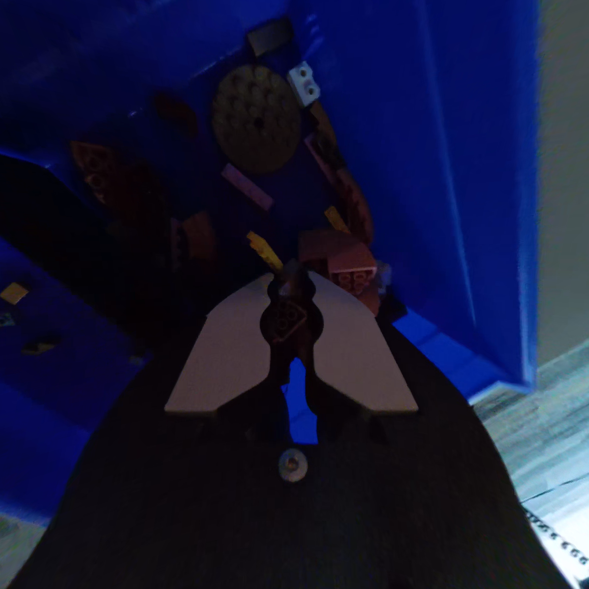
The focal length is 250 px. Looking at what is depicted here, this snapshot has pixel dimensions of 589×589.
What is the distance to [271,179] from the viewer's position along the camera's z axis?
0.148 meters

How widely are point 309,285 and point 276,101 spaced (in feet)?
0.326

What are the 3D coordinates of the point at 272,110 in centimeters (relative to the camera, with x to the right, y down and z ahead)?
(-1.1, -9.8, 13.1)

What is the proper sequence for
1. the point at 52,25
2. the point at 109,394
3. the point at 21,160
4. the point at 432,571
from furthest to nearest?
1. the point at 109,394
2. the point at 21,160
3. the point at 52,25
4. the point at 432,571

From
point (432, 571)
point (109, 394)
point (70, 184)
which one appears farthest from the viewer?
point (109, 394)

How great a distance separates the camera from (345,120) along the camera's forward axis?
0.127m

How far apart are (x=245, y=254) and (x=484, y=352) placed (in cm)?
15.1

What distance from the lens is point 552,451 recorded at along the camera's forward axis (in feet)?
5.905

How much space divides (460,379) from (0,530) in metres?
1.746

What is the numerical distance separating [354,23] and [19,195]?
0.136m

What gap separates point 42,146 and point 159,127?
0.049 meters

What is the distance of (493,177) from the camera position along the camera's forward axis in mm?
80

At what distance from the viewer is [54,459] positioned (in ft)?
0.546

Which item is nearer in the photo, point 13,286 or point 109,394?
point 13,286

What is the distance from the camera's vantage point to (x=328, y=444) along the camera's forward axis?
0.052 metres

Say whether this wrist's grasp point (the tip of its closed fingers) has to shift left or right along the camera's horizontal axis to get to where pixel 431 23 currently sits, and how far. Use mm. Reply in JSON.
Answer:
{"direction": "right", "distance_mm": 41}

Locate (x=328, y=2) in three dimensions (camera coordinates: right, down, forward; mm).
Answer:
(13, -114, 97)

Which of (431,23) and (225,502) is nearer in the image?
(225,502)

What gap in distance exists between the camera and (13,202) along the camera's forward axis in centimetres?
8.2

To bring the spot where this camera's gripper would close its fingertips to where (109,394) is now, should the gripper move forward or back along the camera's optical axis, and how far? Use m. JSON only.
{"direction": "forward", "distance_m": 0.037}

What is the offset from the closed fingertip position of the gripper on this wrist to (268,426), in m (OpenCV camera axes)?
(-0.014, 0.089, 0.005)

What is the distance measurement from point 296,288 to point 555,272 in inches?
10.53

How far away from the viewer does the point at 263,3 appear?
10.2 centimetres

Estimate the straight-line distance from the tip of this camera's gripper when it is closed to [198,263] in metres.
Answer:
0.058

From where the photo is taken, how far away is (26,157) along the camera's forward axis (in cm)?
10.7

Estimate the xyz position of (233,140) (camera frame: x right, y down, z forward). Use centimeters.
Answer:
(-3.3, -8.3, 13.2)

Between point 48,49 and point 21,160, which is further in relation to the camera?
point 21,160
